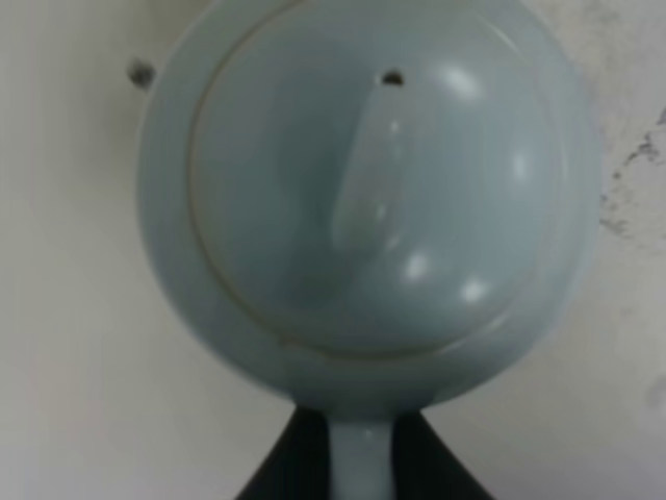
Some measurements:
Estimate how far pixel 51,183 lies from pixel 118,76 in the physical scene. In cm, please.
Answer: Approx. 5.6 cm.
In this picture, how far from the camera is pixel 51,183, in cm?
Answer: Approx. 26.9 cm.
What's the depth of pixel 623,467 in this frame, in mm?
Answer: Approx. 227 mm.
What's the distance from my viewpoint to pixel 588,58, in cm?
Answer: Approx. 20.9 cm.
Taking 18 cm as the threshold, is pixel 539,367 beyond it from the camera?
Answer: Yes.
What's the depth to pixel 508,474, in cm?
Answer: Approx. 24.0 cm.
